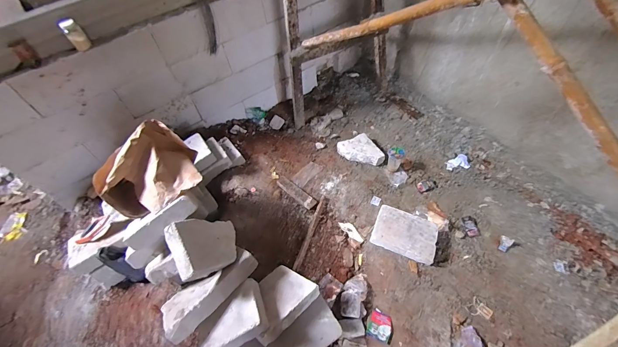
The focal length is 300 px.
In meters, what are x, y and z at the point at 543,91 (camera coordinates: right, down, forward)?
(1.102, -0.385, 1.407)

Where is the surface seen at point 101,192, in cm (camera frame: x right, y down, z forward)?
(-73.9, 6.9, 106.3)

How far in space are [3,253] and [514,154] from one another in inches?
113.01

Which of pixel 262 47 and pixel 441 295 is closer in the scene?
pixel 441 295

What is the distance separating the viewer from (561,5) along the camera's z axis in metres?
1.176

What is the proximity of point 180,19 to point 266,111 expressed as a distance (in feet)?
2.535

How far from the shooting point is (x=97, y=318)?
1299mm

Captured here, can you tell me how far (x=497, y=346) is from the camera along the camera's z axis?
120.4cm

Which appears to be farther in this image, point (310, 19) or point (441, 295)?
point (310, 19)

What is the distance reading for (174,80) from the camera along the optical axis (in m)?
1.574

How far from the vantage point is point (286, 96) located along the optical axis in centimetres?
208.4

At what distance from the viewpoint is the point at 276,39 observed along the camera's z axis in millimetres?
1767

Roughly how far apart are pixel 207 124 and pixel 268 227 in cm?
79.2

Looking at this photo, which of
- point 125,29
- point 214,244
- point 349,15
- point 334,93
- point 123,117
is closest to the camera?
point 214,244

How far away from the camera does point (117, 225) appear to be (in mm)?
1303

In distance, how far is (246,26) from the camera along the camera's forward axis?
5.244 ft

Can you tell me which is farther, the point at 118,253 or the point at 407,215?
the point at 407,215

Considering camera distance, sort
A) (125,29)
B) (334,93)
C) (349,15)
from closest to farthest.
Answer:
1. (125,29)
2. (349,15)
3. (334,93)

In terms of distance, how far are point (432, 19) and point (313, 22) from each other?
27.04 inches

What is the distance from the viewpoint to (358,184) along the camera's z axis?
169.4 centimetres

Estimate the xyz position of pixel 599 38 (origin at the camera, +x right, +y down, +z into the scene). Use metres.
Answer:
(1.107, -0.515, 1.140)

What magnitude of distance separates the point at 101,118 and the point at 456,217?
1847mm

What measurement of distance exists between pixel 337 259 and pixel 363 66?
1.533 m
